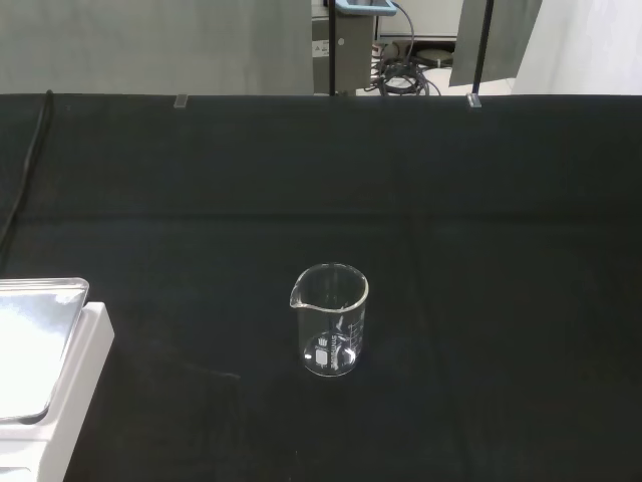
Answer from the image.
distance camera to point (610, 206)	84.0 centimeters
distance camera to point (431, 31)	262.4 centimeters
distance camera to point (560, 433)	57.5 centimeters
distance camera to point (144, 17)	167.8 centimeters
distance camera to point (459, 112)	102.8 centimeters
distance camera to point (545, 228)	80.1 centimeters
